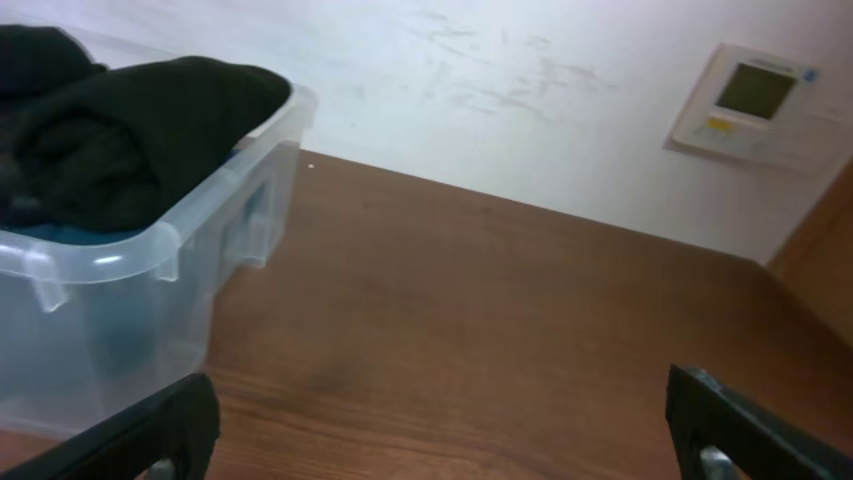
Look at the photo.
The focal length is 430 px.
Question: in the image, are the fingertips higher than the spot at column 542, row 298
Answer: no

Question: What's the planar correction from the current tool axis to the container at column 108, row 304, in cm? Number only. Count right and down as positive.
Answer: -12.8, 2.6

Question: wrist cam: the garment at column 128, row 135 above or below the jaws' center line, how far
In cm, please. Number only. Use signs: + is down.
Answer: -3.0

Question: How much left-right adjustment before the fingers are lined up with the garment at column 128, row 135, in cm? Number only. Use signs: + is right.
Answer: -14.3

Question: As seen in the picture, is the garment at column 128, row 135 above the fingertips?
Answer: yes

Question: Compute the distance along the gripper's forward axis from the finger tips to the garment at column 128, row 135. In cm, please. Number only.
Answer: 13.7

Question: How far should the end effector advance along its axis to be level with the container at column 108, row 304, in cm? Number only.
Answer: 7.4

